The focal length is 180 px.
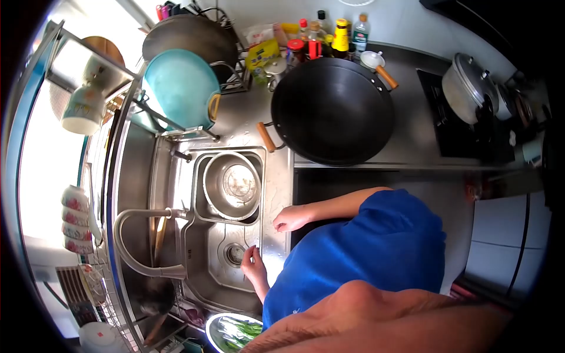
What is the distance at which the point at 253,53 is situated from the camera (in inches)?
23.18

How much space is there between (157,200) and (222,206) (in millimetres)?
303

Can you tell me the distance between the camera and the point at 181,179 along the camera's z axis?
0.734 metres

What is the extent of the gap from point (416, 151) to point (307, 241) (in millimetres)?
710

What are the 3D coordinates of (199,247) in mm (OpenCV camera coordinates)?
(-402, 404, 766)

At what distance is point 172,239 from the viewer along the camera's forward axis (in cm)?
65.2

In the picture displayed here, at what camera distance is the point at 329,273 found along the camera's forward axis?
218mm

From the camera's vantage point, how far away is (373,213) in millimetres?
251

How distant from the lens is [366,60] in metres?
0.576

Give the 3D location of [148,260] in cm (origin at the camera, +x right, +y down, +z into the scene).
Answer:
(-55.4, 39.7, 52.3)

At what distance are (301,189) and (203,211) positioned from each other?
1.459 feet

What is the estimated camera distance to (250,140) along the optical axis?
683 millimetres

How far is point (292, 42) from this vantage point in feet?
1.957

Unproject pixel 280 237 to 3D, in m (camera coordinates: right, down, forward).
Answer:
(-0.001, 0.250, 0.598)

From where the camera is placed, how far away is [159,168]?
661 millimetres

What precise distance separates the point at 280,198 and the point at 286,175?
0.278 ft
